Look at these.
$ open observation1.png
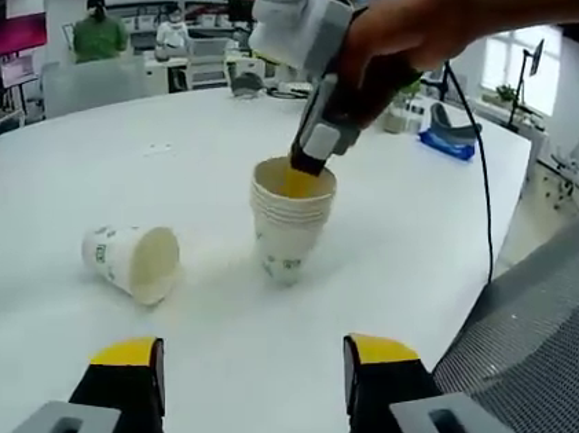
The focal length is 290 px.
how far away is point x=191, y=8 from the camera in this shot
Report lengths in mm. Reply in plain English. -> 3921 millimeters.
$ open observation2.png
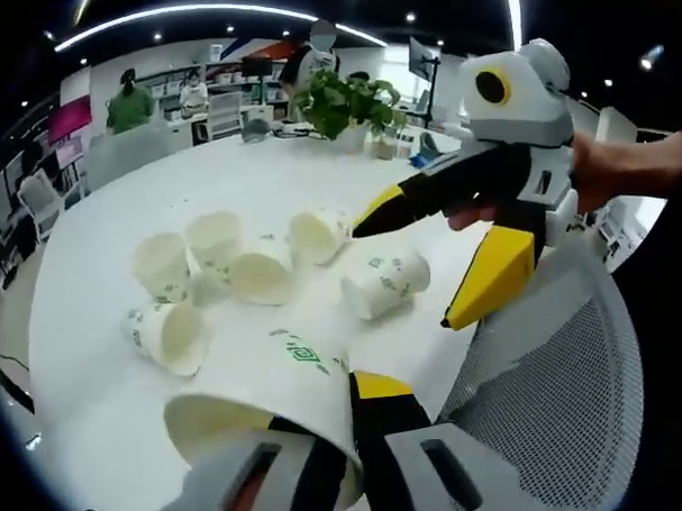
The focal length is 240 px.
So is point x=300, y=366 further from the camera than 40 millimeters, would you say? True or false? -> true
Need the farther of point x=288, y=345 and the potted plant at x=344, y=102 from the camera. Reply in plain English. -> The potted plant at x=344, y=102.
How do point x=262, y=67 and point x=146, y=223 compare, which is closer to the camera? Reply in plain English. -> Closer: point x=146, y=223
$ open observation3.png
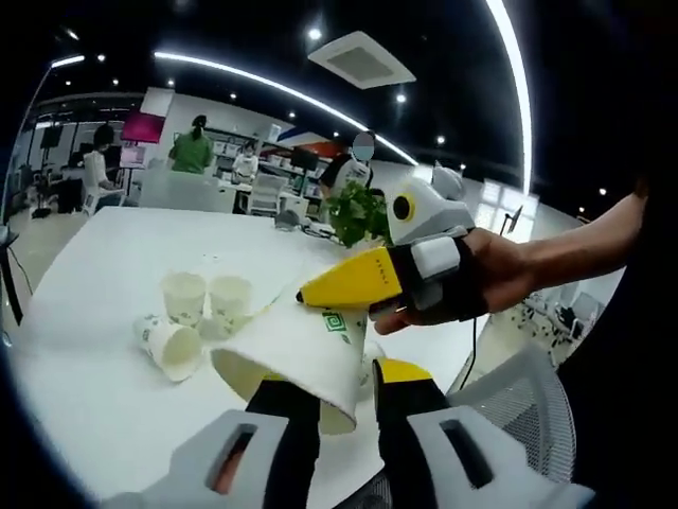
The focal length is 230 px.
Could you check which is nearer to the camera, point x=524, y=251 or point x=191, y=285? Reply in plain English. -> It looks like point x=524, y=251 is nearer.
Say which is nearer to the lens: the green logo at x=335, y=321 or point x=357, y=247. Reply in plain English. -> The nearer one is the green logo at x=335, y=321.
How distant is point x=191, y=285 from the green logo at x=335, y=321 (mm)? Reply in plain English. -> The distance is about 271 millimeters.
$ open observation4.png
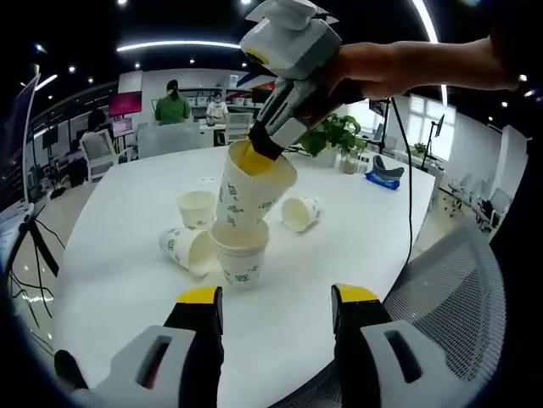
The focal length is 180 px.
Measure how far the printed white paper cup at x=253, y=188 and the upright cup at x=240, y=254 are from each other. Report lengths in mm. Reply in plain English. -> roughly 88 millimeters
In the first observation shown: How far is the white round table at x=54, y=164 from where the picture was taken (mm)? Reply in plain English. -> I'd say 469 millimeters.
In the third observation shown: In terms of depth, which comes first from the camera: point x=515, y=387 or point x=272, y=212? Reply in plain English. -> Point x=515, y=387 is closer to the camera.
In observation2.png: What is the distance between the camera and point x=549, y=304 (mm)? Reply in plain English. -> 209 millimeters.
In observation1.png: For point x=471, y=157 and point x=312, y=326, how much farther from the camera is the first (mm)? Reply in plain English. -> 455 millimeters.
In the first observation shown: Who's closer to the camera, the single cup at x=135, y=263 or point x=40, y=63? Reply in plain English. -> The closer one is the single cup at x=135, y=263.
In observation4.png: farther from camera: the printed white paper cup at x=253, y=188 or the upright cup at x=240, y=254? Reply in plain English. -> The upright cup, it's more distant.
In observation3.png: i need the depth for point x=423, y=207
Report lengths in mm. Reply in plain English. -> It's about 195 millimeters away.
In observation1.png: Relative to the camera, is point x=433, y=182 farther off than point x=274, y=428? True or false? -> true
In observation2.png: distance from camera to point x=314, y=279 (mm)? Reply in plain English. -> Point x=314, y=279 sits about 313 millimeters away.
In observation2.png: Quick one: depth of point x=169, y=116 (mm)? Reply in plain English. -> 2779 millimeters or so.
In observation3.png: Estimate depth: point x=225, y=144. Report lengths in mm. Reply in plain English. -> That's 3735 millimeters.
